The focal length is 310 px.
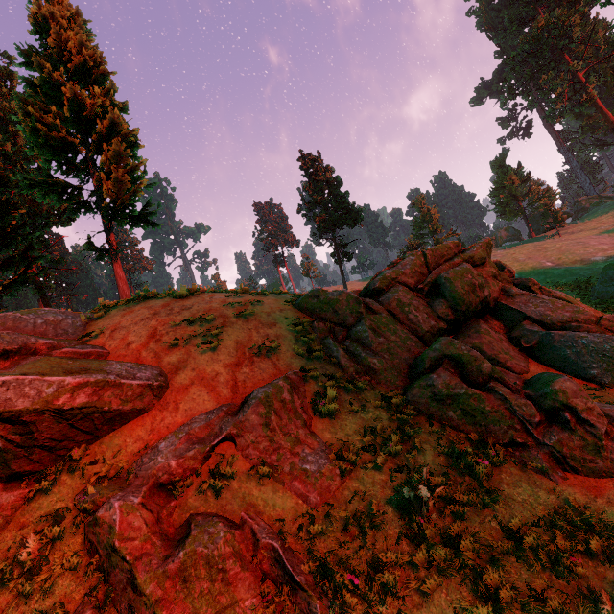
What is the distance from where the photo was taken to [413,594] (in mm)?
4395

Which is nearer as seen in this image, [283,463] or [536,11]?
[283,463]

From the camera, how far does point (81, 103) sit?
1288 centimetres

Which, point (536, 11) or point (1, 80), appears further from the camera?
point (536, 11)

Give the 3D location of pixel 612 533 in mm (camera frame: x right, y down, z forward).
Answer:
(5012, 3721, 5035)

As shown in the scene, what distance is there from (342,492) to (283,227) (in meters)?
70.3

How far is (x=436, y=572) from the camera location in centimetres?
461

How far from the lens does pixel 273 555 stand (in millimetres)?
4695

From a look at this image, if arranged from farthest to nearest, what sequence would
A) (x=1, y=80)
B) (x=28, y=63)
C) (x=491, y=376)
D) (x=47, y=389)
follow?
(x=1, y=80) → (x=28, y=63) → (x=491, y=376) → (x=47, y=389)

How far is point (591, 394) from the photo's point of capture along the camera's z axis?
8078 mm

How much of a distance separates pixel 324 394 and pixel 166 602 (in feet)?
14.3

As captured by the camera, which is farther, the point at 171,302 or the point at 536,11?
the point at 536,11

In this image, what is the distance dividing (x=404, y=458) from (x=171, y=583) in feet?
14.5

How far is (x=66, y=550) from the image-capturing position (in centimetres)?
481

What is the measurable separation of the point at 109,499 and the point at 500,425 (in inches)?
297

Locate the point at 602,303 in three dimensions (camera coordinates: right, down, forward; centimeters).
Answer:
(1933, -22, 2005)

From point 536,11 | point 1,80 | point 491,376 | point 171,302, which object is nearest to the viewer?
point 491,376

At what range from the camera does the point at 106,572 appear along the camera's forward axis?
4.51m

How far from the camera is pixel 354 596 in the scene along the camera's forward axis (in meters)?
4.41

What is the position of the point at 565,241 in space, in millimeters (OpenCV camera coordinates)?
(35240, -8957, 41844)

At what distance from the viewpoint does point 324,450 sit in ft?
20.1

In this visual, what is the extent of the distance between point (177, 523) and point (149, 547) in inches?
21.2

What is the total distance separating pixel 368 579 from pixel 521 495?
331 cm
